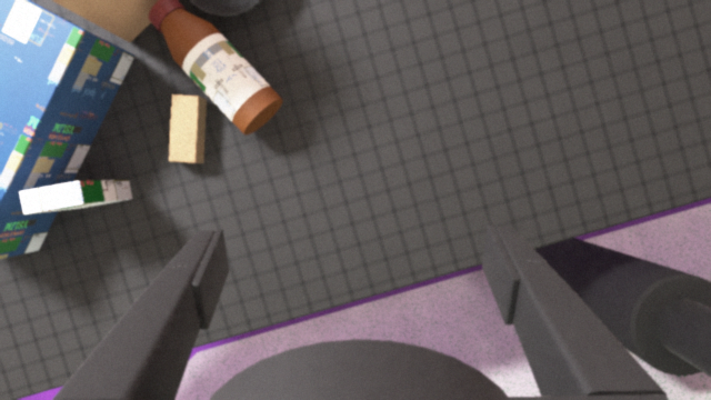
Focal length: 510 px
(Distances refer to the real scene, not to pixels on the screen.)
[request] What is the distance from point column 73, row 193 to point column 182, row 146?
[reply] 4 inches
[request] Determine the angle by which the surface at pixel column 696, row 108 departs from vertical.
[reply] 90 degrees
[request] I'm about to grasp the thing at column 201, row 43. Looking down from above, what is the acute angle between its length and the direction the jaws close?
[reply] 48 degrees
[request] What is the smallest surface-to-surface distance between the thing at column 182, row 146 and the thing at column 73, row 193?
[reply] 2 inches
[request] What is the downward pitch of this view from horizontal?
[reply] 87 degrees
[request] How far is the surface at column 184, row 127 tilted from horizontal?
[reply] 0 degrees
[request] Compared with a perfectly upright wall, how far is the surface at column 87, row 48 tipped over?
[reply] 0 degrees
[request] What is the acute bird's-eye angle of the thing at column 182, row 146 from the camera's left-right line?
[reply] 86 degrees
